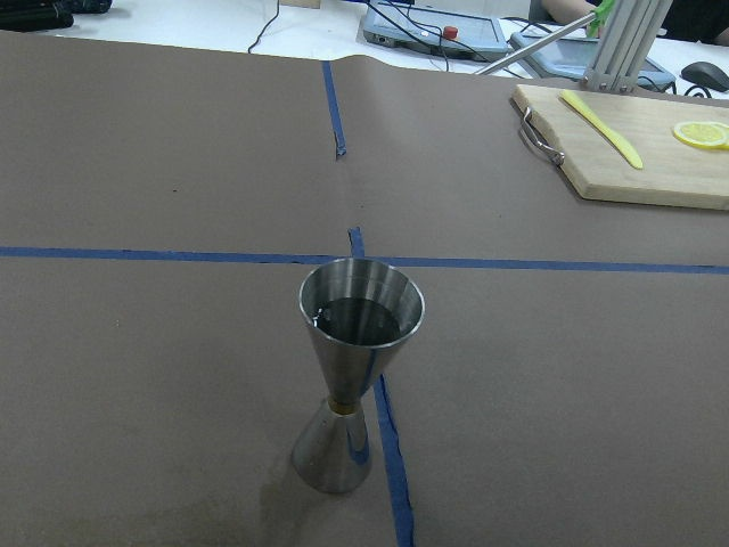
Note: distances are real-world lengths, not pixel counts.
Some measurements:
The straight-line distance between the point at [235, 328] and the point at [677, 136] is 22.0 inches.
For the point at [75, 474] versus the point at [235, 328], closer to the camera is the point at [75, 474].
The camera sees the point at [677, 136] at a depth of 24.1 inches.
